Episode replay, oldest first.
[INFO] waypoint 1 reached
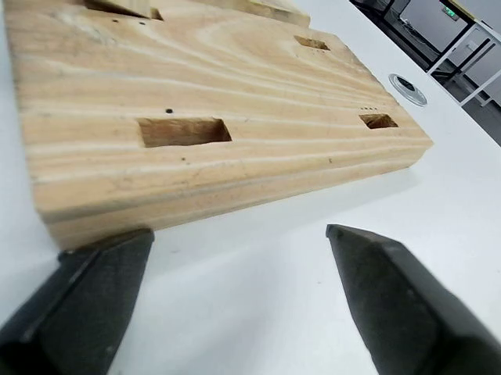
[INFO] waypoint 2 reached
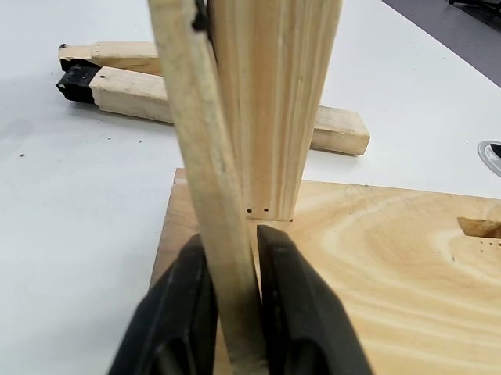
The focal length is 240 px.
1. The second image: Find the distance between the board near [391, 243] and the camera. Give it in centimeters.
roughly 12.7cm
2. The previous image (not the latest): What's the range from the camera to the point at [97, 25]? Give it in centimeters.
roughly 10.6cm
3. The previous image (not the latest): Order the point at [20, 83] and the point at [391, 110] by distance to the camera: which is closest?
the point at [20, 83]
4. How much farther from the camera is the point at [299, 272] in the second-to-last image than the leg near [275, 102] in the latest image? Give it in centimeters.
2.9cm
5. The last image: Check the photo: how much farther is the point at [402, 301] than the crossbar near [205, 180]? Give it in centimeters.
roughly 5.3cm
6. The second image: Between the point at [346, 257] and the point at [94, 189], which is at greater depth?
the point at [94, 189]
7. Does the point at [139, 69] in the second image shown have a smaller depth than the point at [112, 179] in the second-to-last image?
no
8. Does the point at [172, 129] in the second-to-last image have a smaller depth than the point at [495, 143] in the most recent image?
yes
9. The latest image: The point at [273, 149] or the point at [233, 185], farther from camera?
the point at [273, 149]
